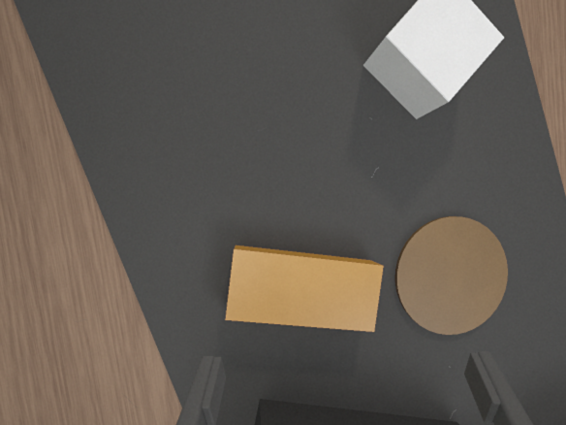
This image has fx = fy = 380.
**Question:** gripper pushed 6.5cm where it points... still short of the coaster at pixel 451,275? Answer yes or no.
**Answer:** Yes

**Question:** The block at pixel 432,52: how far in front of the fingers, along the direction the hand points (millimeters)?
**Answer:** 153mm

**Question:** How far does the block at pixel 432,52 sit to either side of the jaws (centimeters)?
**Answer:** 5.9cm right

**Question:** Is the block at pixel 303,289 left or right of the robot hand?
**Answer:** Left

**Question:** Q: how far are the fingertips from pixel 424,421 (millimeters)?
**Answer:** 186mm

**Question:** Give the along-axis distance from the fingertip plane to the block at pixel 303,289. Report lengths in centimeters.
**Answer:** 9.4cm

